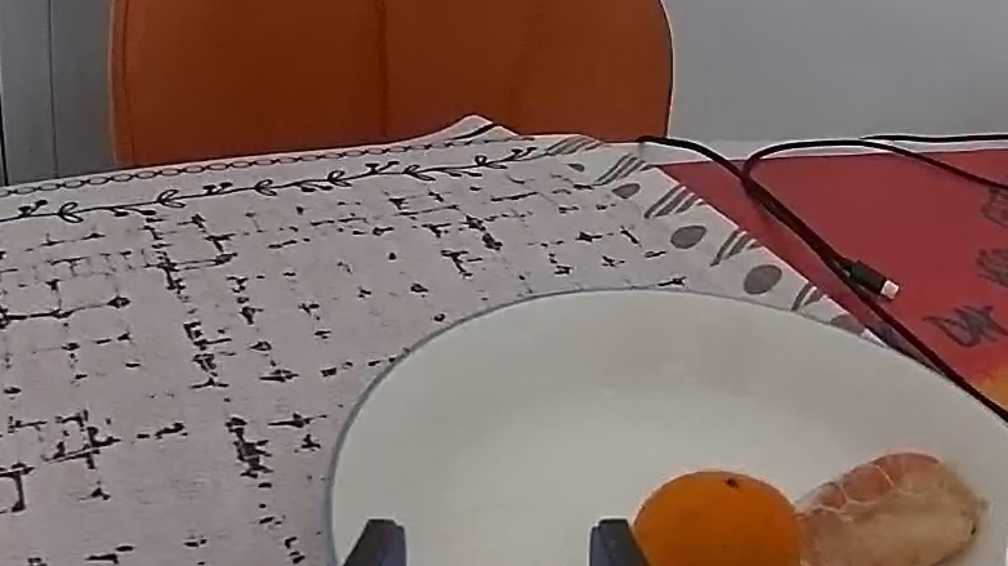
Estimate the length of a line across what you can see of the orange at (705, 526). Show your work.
Actual span ≈ 4.2 cm
Opposite edges: (634, 521), (800, 535)
Apparent span = √((800 - 634)² + (535 - 521)²) = 167 px
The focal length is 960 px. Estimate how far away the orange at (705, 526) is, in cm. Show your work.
Distance = focal length × actual span / apparent span = 960 × 4.2 / 167 = 24.1 cm
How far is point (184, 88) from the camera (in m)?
0.60
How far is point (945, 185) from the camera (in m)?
0.59
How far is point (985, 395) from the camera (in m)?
0.37
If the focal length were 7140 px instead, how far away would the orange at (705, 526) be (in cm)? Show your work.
Distance = focal length × actual span / apparent span = 7140 × 4.2 / 167 = 179.6 cm
